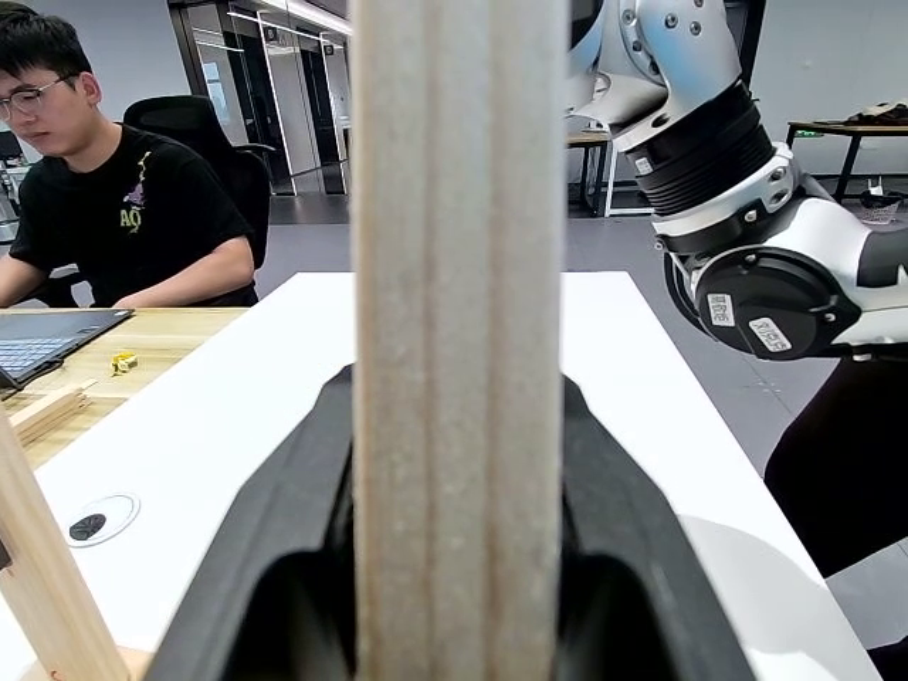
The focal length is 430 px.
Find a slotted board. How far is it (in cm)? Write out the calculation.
Position in the image: (458, 355)
Opposite edges: (356, 340), (558, 340)
Size in pixels = 558 − 356 = 202 px
Actual size ≈ 2.4 cm
Distance = focal length × actual size / size in pixels = 430 × 2.4 / 202 = 5.1 cm
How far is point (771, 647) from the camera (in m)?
0.268
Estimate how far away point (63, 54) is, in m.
0.777
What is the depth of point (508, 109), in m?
0.048
